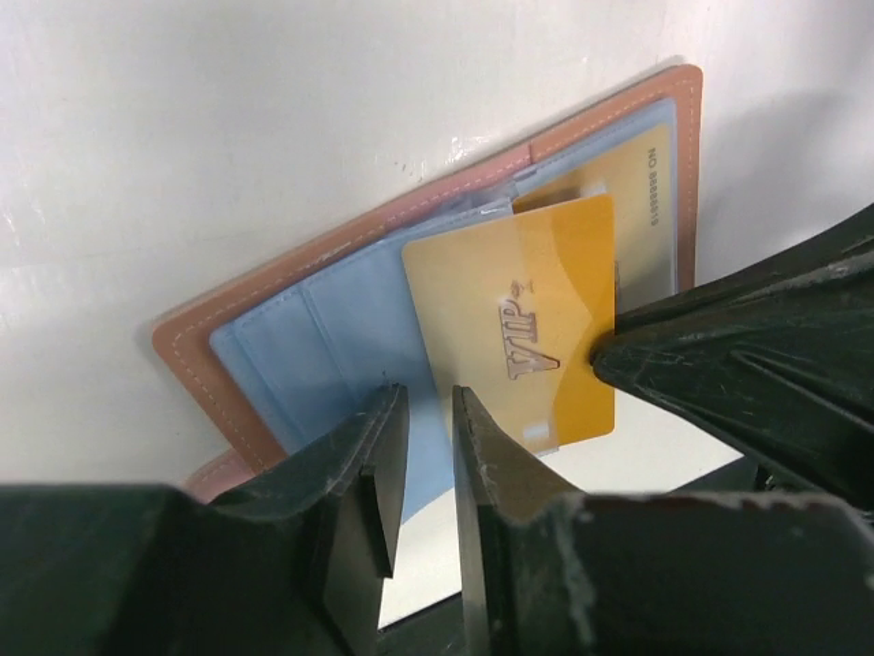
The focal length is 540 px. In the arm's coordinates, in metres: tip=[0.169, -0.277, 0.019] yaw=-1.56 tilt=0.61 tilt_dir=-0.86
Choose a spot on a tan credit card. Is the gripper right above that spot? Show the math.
Tan credit card: pixel (514, 293)
Where the gripper would land: (419, 382)
Offset right in the image ≈ 0.025 m
Offset up in the image ≈ 0.026 m
Image right, in the arm's axes = (cos(yaw), sin(yaw)) = (cos(-1.56), sin(-1.56)) = (0.011, -1.000)
Image up, in the arm's axes = (-sin(yaw), cos(yaw)) = (1.000, 0.011)
Move = offset right × image right + offset up × image up = 0.025 × (0.011, -1.000) + 0.026 × (1.000, 0.011) = (0.026, -0.025) m
Target = tip + move = (0.169, -0.277) + (0.026, -0.025) = (0.195, -0.302) m
Length of the move = √(0.026² + (-0.025)²) = 0.036 m
Lined up (within 0.02 m)? 0.036 ≥ 0.02, so no
